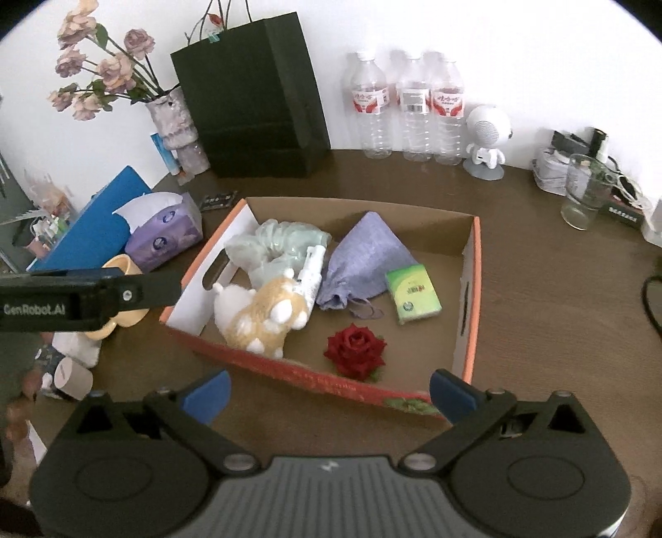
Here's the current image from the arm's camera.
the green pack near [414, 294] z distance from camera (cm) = 34.3
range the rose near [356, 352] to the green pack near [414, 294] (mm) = 100
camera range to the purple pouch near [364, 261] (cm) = 36.1
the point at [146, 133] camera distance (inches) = 29.6
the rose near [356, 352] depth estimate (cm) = 29.9
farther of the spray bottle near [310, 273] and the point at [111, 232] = point at [111, 232]
